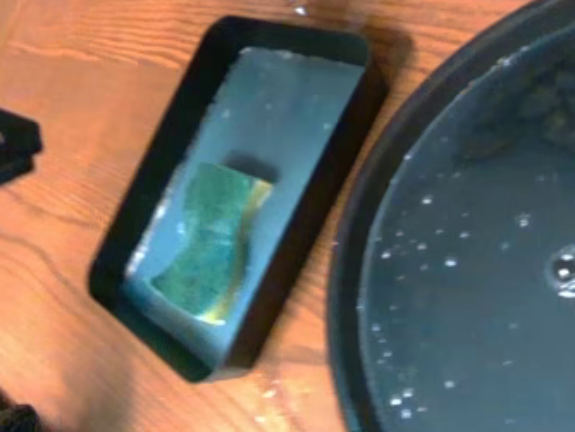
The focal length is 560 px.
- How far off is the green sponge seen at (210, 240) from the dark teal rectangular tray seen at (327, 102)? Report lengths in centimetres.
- 13.8 cm
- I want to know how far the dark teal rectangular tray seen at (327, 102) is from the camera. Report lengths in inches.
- 16.9 in
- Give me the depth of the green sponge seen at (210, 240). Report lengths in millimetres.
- 424 mm
